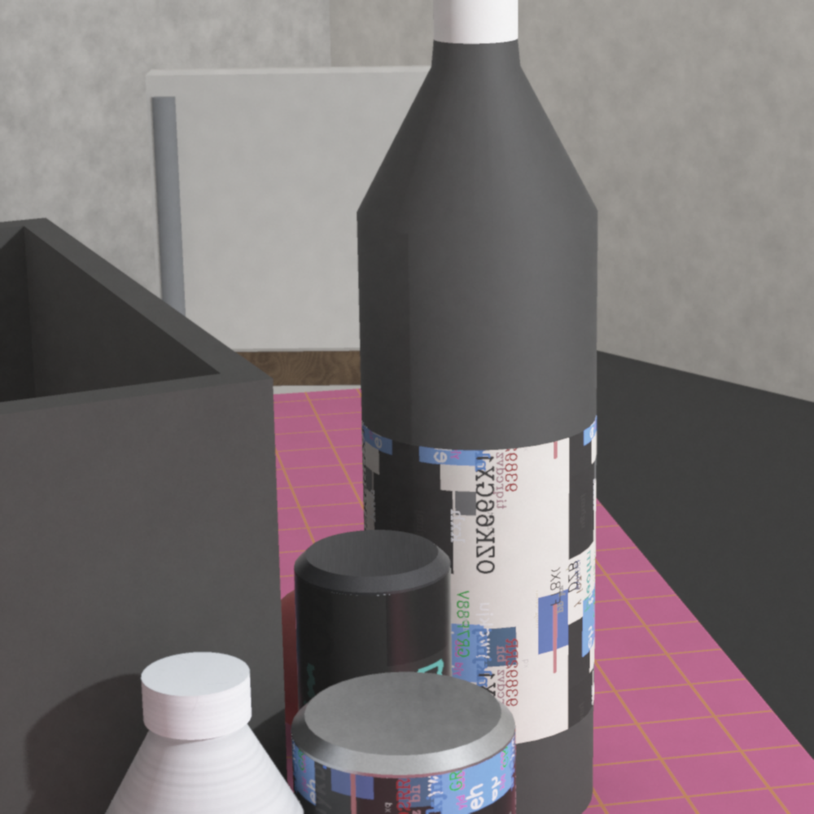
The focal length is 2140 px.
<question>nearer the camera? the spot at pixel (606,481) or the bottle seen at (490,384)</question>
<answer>bottle seen at (490,384)</answer>
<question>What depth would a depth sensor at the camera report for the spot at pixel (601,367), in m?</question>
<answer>4.38</answer>
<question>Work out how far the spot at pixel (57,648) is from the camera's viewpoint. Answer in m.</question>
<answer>0.61</answer>
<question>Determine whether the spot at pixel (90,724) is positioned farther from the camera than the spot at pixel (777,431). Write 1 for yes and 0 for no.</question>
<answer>0</answer>
